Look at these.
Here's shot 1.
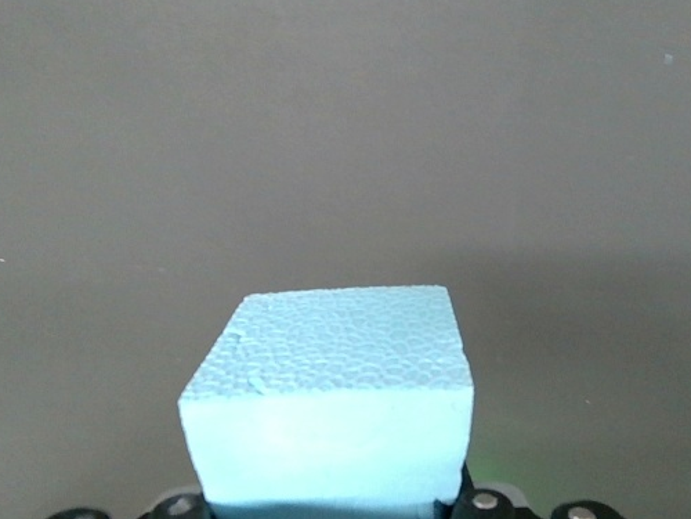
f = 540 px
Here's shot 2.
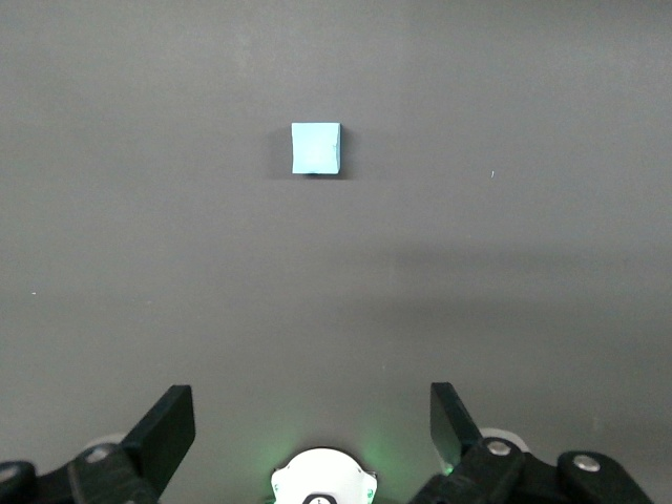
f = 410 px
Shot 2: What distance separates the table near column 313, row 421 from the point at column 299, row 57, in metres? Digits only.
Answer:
0.561
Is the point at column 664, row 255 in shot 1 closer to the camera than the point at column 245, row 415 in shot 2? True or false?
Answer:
True
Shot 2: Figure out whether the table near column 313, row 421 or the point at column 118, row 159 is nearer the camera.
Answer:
point at column 118, row 159
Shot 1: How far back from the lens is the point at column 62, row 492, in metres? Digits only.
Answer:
0.719
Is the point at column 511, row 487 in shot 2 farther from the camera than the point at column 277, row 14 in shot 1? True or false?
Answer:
False
